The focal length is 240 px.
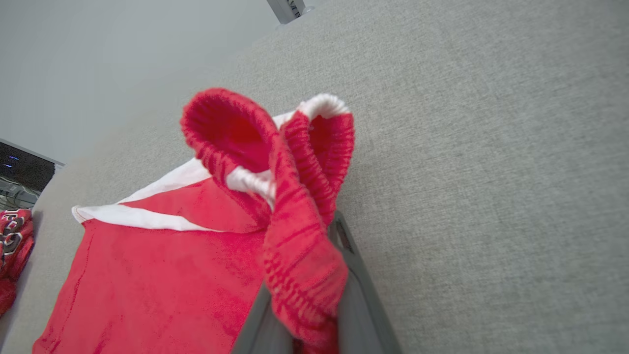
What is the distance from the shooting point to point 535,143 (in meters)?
0.11

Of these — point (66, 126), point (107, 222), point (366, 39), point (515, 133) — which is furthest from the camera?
point (66, 126)

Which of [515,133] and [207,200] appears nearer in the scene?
[515,133]

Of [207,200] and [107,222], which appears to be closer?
[207,200]

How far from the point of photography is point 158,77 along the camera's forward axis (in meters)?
0.61

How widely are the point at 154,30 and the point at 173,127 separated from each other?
41.2 centimetres

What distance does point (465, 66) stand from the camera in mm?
145

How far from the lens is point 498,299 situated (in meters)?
0.10

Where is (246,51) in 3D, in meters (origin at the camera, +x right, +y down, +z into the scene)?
(-0.082, -0.179, 0.294)

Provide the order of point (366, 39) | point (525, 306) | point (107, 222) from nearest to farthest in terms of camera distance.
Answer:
1. point (525, 306)
2. point (366, 39)
3. point (107, 222)

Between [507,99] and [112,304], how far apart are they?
0.30m

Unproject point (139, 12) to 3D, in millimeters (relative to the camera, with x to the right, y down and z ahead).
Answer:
(-360, -383, 478)

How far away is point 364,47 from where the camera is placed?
0.19 meters

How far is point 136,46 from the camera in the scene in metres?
0.54

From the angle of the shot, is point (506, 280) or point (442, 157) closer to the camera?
point (506, 280)

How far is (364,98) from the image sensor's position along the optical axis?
16.8cm

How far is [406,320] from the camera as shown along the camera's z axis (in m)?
0.11

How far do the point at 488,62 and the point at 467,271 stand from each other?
12.4 centimetres

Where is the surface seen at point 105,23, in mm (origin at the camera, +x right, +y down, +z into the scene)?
(-445, -372, 488)

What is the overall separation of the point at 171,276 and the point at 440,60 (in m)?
0.23

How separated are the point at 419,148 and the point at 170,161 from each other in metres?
0.24

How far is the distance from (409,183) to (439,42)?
107 mm

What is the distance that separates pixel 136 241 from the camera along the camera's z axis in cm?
20.0
